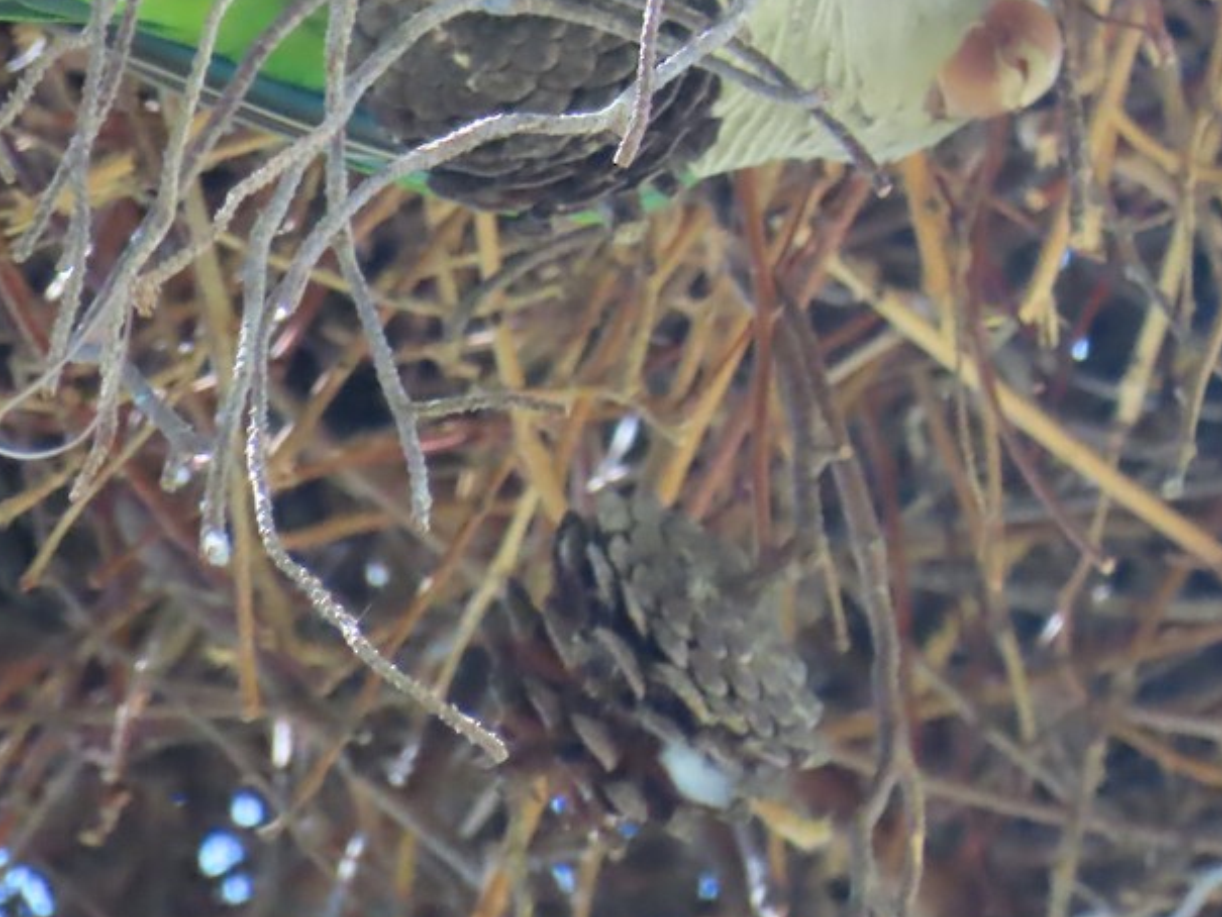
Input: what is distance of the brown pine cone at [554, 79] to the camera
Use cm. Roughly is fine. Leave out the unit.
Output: 73
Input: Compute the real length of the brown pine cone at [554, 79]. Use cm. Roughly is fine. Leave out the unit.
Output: 7
